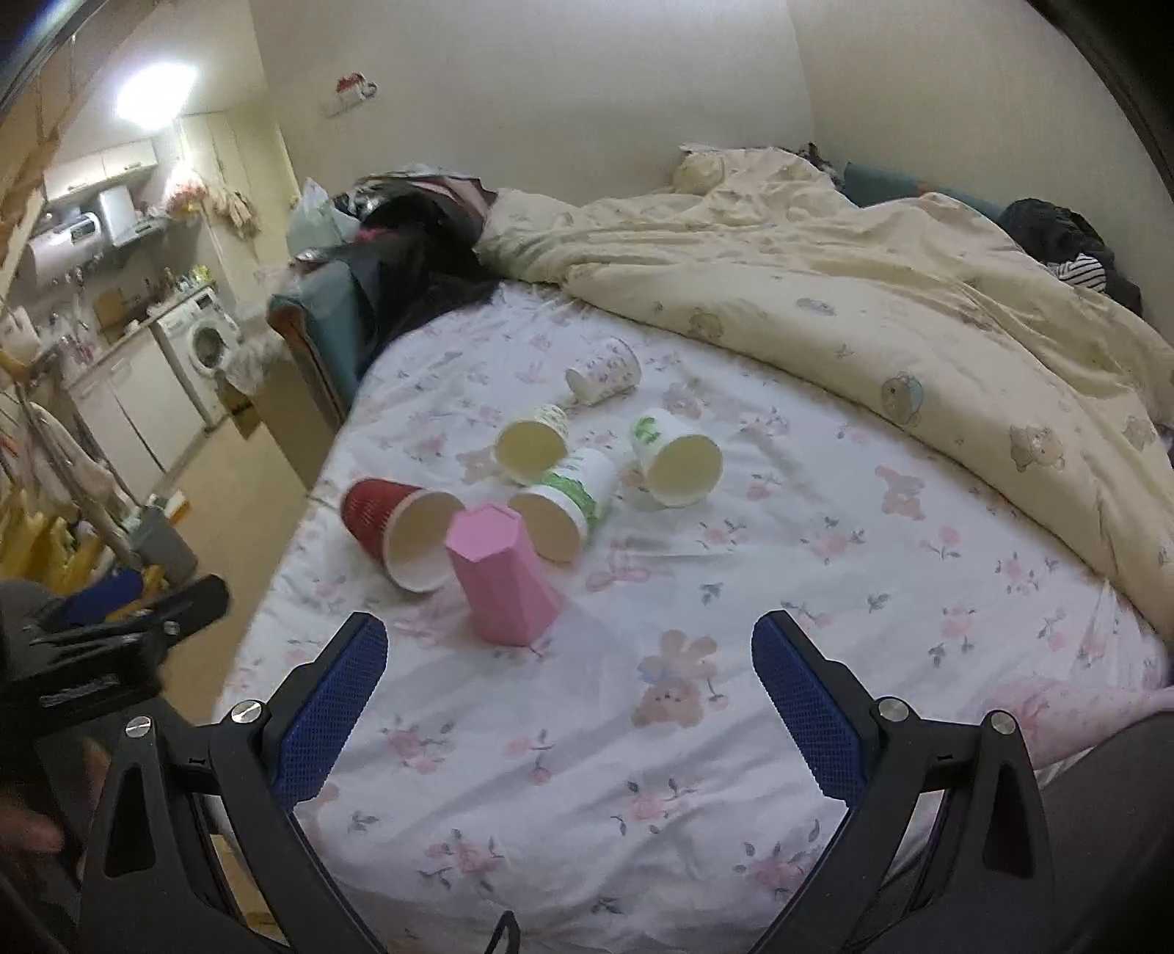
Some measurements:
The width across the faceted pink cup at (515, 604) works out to 0.05 metres.
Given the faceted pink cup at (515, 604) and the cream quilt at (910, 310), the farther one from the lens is the cream quilt.
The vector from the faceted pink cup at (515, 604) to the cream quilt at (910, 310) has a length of 0.60 metres.
